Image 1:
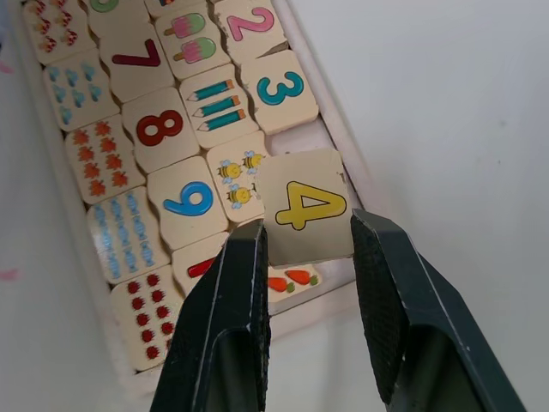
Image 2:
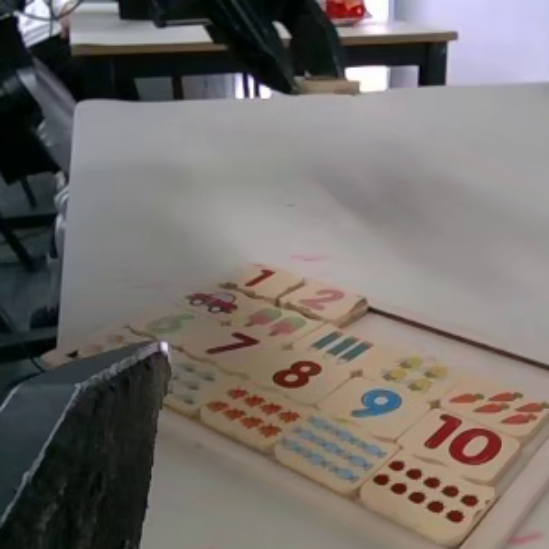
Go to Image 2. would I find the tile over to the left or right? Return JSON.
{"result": "right"}
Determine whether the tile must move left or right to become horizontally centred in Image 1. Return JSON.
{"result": "right"}
